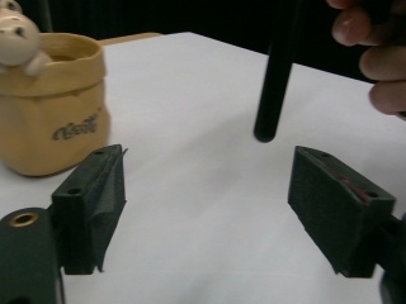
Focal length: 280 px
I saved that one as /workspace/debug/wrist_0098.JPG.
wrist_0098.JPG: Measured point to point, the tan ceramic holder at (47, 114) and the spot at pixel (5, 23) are 5.2 centimeters apart.
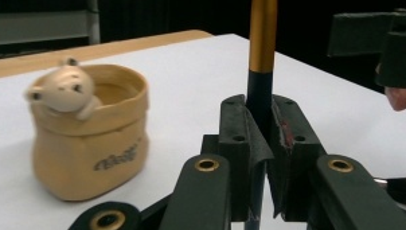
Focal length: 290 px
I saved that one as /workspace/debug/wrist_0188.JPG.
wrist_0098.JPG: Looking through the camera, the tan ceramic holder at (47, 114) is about 15.8 centimeters away.
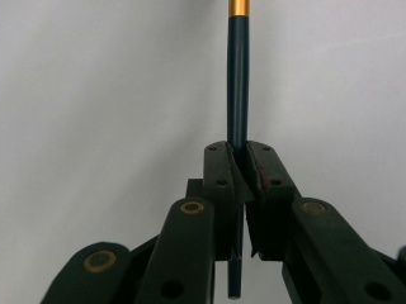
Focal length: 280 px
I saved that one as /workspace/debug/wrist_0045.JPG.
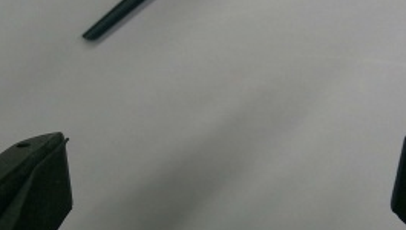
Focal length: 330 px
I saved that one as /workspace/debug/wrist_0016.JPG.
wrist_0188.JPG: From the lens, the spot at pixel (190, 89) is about 39.5 centimeters away.
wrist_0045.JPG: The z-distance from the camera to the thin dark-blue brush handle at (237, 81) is 8.5 centimeters.
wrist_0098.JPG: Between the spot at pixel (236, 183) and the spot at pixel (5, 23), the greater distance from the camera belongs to the spot at pixel (236, 183).
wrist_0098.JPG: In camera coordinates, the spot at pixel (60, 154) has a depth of 17.5 centimeters.
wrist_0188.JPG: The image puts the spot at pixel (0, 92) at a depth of 33.3 centimeters.
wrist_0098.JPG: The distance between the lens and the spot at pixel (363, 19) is 15.1 centimeters.
